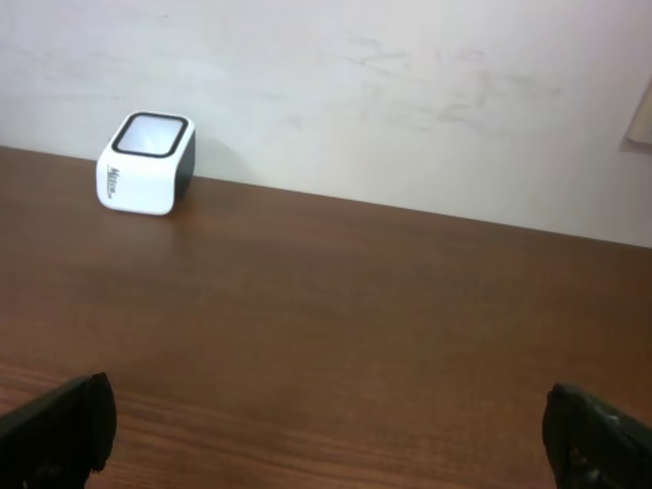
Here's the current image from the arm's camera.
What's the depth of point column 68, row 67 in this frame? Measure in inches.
22.9 inches.

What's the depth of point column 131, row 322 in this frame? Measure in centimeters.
35.6 centimeters.

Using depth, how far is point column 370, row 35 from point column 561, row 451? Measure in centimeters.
52.8 centimeters.

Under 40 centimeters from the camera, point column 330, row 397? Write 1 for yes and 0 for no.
1

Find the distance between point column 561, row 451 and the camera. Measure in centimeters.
8.9 centimeters.

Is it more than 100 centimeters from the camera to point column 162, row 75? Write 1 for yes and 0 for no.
0

